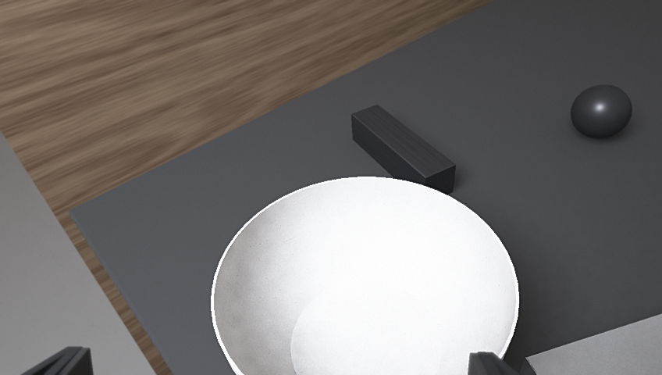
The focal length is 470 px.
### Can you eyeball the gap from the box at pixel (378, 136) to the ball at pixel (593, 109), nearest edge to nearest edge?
roughly 11.1 cm

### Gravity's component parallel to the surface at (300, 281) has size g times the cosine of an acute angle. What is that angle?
roughly 40°

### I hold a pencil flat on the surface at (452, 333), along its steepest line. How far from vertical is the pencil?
roughly 46°

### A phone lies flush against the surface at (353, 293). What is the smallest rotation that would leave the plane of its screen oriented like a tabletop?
roughly 0°

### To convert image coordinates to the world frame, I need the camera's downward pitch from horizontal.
roughly 40°

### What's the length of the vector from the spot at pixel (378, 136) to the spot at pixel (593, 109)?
roughly 15.3 cm

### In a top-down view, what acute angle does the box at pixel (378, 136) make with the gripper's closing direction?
roughly 61°

